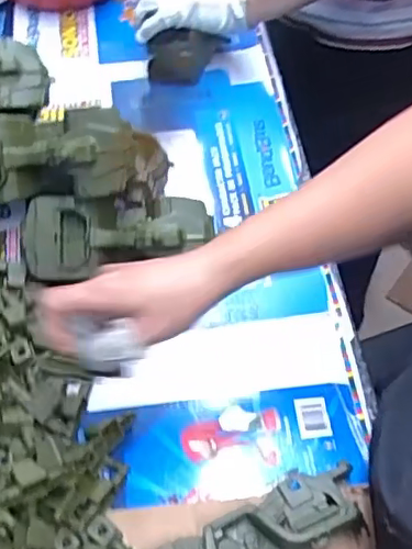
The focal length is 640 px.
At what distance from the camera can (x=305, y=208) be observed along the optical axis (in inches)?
15.99

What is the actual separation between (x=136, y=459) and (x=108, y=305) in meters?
0.20

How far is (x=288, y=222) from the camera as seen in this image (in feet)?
1.33

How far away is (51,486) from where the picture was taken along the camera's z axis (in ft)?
1.58

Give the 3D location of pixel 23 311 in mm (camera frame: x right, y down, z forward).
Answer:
(-162, 33, 558)

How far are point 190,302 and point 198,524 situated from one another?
22.0cm

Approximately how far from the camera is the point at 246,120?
734 millimetres

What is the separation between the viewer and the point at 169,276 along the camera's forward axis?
406 millimetres

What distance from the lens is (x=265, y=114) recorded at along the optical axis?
2.429ft

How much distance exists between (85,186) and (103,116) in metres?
0.06

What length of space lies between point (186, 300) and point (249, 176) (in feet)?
1.09

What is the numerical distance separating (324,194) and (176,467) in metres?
0.27

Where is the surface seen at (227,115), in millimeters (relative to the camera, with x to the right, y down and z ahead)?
(24, -179, 726)

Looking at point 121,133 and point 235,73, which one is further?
point 235,73

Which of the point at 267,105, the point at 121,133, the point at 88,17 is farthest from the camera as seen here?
the point at 88,17

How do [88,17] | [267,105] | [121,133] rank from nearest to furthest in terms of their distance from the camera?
1. [121,133]
2. [267,105]
3. [88,17]

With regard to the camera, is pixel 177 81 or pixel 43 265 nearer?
pixel 43 265

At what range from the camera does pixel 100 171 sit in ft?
1.83

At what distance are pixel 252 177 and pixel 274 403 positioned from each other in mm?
258

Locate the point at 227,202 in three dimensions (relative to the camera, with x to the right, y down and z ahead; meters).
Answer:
(0.023, -0.077, 0.684)

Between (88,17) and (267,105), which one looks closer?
(267,105)

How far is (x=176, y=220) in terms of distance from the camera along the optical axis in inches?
22.94

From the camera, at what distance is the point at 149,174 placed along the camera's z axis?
0.64 metres
